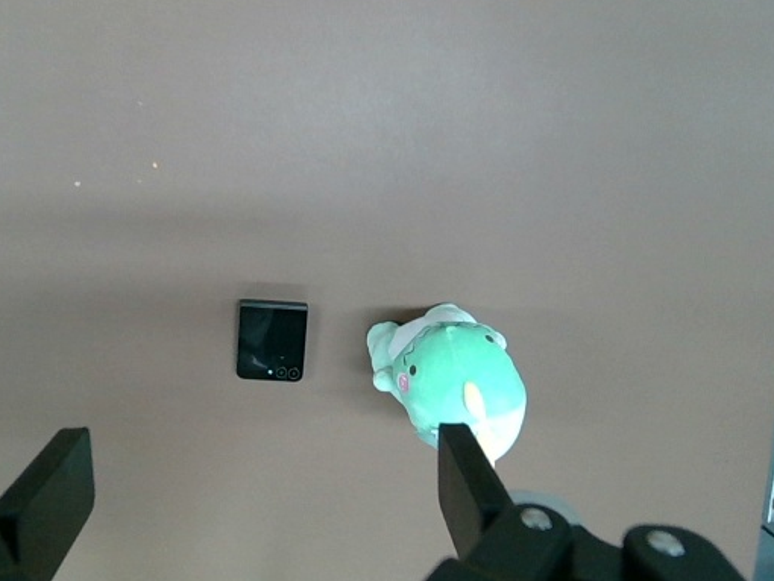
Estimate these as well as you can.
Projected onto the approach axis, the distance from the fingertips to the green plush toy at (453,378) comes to 10.8 in.
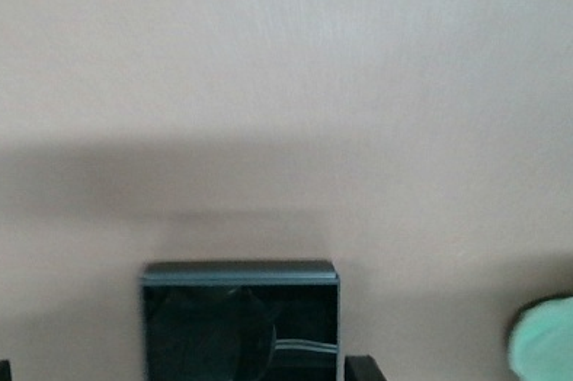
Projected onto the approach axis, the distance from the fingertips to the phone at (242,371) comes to 1.2 in.
